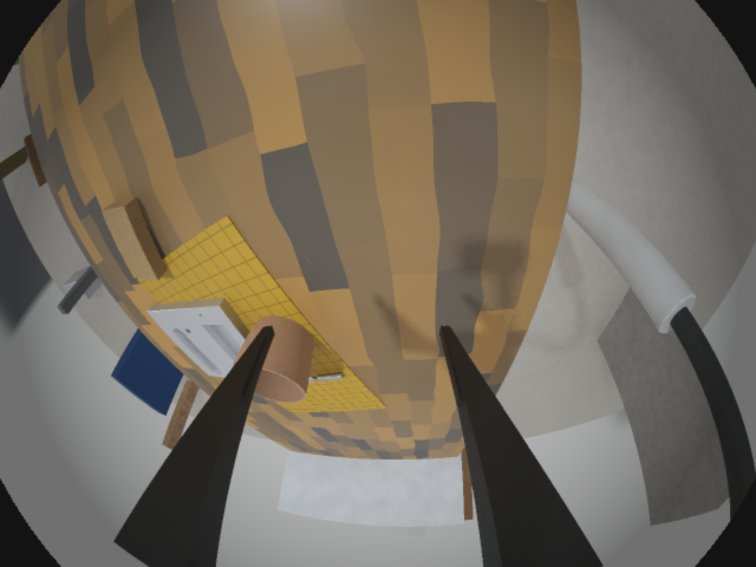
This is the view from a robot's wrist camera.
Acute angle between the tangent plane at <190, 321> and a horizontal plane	0 degrees
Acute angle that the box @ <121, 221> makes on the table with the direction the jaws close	88 degrees
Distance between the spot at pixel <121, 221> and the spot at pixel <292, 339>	225 millimetres
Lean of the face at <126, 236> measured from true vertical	90 degrees
